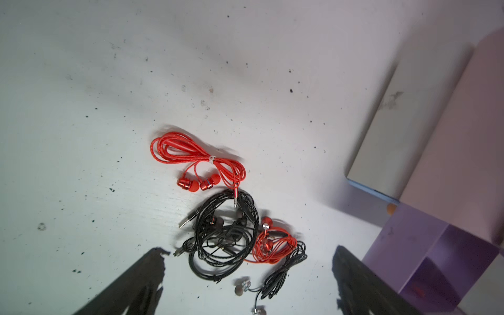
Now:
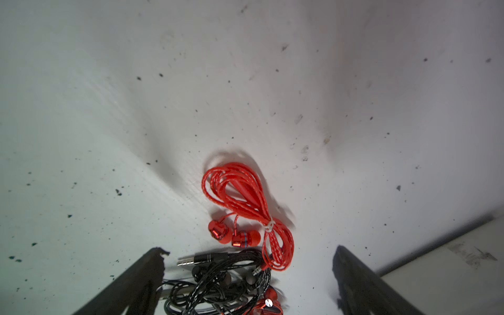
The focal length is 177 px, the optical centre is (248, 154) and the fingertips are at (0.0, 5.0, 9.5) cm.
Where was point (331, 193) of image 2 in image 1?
[246, 120]
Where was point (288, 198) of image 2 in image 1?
[219, 139]
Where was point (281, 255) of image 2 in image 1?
[232, 174]
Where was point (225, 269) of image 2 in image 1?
[210, 211]
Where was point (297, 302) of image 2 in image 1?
[303, 224]
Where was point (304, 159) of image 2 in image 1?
[207, 109]
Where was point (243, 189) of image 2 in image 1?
[180, 145]
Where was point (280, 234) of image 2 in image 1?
[225, 162]
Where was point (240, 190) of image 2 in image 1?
[178, 147]
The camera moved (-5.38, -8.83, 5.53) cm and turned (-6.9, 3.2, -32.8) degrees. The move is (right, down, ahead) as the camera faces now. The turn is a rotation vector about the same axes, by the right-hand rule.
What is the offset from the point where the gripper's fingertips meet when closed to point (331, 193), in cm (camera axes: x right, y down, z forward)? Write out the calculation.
In image 1: (246, 120)
Lens distortion: small
Without the rotation = (246, 120) rotated by (6.9, -3.2, 32.8) degrees = (262, 100)
Parallax in y = 100 - 193 = -93 px
Pixels from centre = 100 - 154 = -54 px
Depth = (focal length * move down - pixels from centre * move ahead) / parallax = (177 * (-8.83) - (-54) * 5.53) / (-93) = (-1562.91 - (-298.62)) / (-93) = -1264.29 / (-93) = 13.6 cm
Right of the camera: about 6.4 cm
Down from the camera: about 2.8 cm
Offset = (right, down, depth) - fingertips = (6.4, 2.8, 13.6) - (0.0, 5.0, 9.5) = (6.4, -2.2, 4.1) cm
Between the fingers? no
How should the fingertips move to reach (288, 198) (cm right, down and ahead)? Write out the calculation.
In image 1: (219, 139)
Lens distortion: small
Without the rotation = (219, 139) rotated by (6.9, -3.2, 32.8) degrees = (228, 101)
Parallax in y = 101 - 198 = -97 px
Pixels from centre = 101 - 154 = -53 px
Depth = (focal length * move down - pixels from centre * move ahead) / parallax = (177 * (-8.83) - (-53) * 5.53) / (-97) = (-1562.91 - (-293.09)) / (-97) = -1269.82 / (-97) = 13.1 cm
Right of the camera: about 2.9 cm
Down from the camera: about 3.0 cm
Offset = (right, down, depth) - fingertips = (2.9, 3.0, 13.1) - (0.0, 5.0, 9.5) = (2.9, -2.0, 3.6) cm
Between the fingers? no
